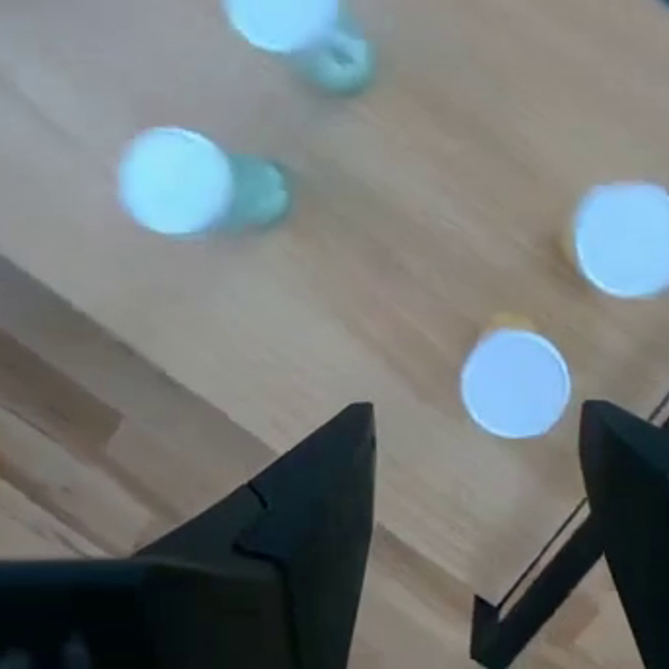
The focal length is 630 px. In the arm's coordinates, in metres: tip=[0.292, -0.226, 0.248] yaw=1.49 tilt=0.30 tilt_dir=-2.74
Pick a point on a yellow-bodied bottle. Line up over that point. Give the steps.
Yellow-bodied bottle: at (517, 383)
Spot straight below the gripper: (498, 378)
Error right in the picture ~ 0.004 m
Error up in the picture ~ -0.002 m
Picture right, in the arm's axes = (cos(yaw), sin(yaw)) = (cos(1.49), sin(1.49)) = (0.081, 0.997)
Picture up, in the arm's axes = (-sin(yaw), cos(yaw)) = (-0.997, 0.081)
Move = error right * picture right + error up * picture up = 0.004 * (0.081, 0.997) + (-0.002) * (-0.997, 0.081) = (0.002, 0.004) m
Target = tip + move = (0.292, -0.226) + (0.002, 0.004) = (0.294, -0.222) m
Length of the move = sqrt(0.002**2 + 0.004**2) = 0.004 m
Lined up before moving (within 0.02 m)? 0.004 < 0.02, so yes
